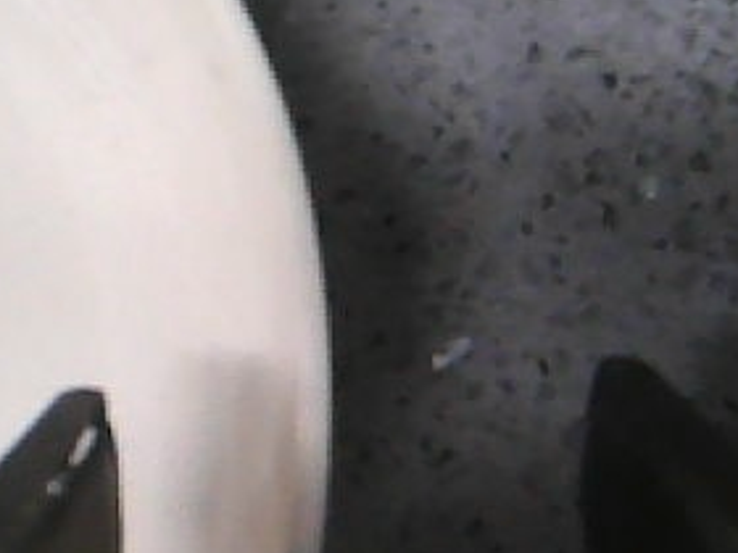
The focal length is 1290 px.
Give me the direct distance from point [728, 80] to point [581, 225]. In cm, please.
2.5 centimetres

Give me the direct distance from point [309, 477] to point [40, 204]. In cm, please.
5.5 centimetres

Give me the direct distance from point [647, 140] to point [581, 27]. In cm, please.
1.7 centimetres

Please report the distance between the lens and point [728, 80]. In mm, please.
154 millimetres

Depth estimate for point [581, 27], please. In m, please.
0.158 metres

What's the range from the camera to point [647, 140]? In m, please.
0.154 metres

